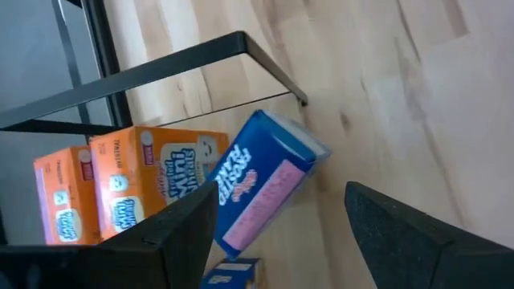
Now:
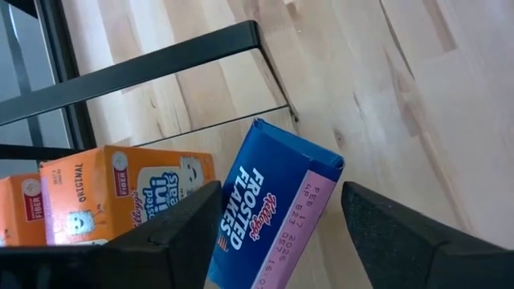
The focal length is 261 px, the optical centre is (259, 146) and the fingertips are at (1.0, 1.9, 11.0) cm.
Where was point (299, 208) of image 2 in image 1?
[272, 186]
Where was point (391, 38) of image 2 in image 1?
[401, 25]
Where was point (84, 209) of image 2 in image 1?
[121, 174]
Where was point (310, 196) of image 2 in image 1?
[282, 179]
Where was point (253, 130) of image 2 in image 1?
[251, 120]
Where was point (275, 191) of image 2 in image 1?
[258, 169]
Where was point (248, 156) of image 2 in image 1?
[243, 140]
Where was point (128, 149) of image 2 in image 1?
[153, 129]
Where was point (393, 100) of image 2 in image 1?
[399, 86]
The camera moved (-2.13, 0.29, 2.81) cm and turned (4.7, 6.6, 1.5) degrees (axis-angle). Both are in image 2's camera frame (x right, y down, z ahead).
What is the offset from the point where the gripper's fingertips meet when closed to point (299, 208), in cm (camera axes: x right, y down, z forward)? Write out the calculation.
In image 1: (272, 186)
Lens distortion: small
With the camera's turn undone = (272, 186) rotated by (-4.7, -6.6, -1.5) degrees = (243, 208)
Parallax in x = 243 - 299 = -56 px
Pixels from centre = 243 - 259 = -16 px
Depth = (focal length * move right - pixels from centre * move ahead) / parallax = (261 * (-2.13) - (-16) * 2.81) / (-56) = (-555.93 - (-44.96)) / (-56) = -510.97 / (-56) = 9.1 cm
Right of the camera = (x - centre x) * depth / focal length = (299 - 259) * 9.1 / 261 = 1.4 cm
Down from the camera = (y - centre y) * depth / focal length = (208 - 146) * 9.1 / 261 = 2.2 cm
From the fingertips = (right, down, depth) - fingertips = (1.4, 2.2, 9.1) - (1.0, 1.9, 11.0) = (0.4, 0.3, -1.9) cm
Would the fingertips close on that exact spot? yes
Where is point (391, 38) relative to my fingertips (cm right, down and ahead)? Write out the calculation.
In image 1: (401, 25)
Lens distortion: small
With the camera's turn undone = (401, 25) rotated by (-4.7, -6.6, -1.5) degrees = (358, 53)
Parallax in x = 358 - 391 = -33 px
Pixels from centre = 358 - 259 = 99 px
Depth = (focal length * move right - pixels from centre * move ahead) / parallax = (261 * (-2.13) - 99 * 2.81) / (-33) = (-555.93 - 278.19) / (-33) = -834.12 / (-33) = 25.3 cm
Right of the camera ≈ 13.0 cm
Down from the camera ≈ -10.6 cm
From the fingertips = (right, down, depth) - fingertips = (13.0, -10.6, 25.3) - (1.0, 1.9, 11.0) = (12.0, -12.5, 14.3) cm
Would the fingertips close on that exact spot? no
